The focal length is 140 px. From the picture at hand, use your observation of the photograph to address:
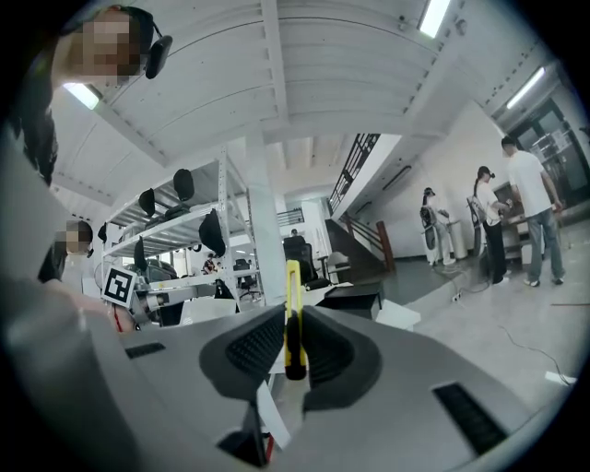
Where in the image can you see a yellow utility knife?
(291, 313)

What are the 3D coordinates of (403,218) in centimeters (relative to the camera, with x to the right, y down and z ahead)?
(317.5, -58.2, 358.0)

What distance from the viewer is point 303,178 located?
7092mm

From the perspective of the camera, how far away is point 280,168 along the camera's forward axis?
277.65 inches

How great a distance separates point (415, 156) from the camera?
2561mm

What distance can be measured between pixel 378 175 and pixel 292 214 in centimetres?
472.5

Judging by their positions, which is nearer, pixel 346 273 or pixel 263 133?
pixel 263 133

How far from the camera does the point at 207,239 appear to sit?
66.9 centimetres

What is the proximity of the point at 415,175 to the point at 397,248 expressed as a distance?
2.43 m

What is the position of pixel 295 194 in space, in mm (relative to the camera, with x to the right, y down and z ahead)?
(-139, -2311, 7208)

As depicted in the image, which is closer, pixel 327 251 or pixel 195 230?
pixel 195 230

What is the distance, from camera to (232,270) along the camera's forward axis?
28.92 inches

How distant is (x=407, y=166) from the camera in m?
2.55

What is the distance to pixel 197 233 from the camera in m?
1.15

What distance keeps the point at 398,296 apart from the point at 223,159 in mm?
2474

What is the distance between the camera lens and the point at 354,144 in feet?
11.47

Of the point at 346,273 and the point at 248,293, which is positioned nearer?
the point at 346,273

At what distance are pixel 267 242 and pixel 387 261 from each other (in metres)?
3.15
